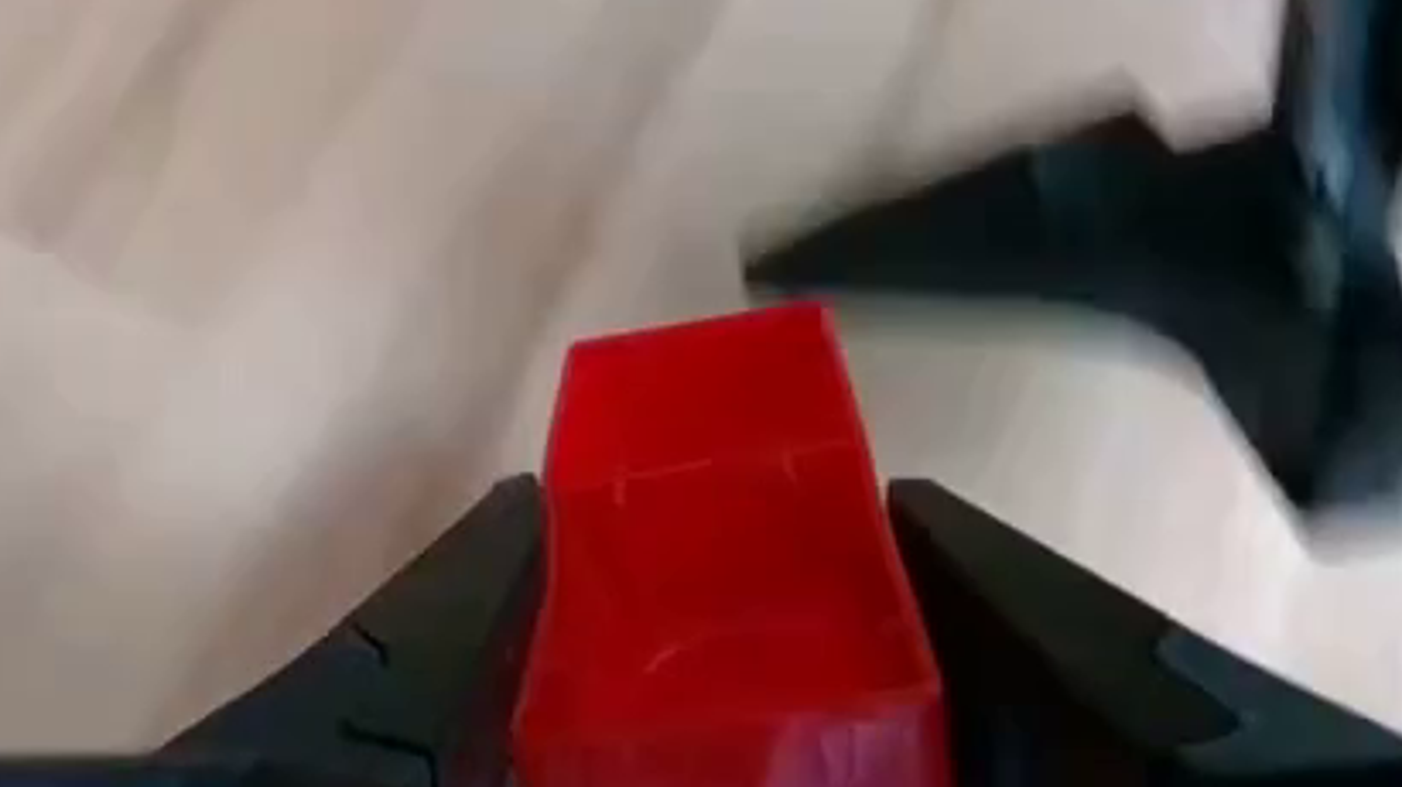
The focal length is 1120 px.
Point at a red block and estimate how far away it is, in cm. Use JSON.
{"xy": [733, 768], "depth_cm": 7.5}
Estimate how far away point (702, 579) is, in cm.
8.6
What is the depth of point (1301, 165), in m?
0.156
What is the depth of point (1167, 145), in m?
0.177
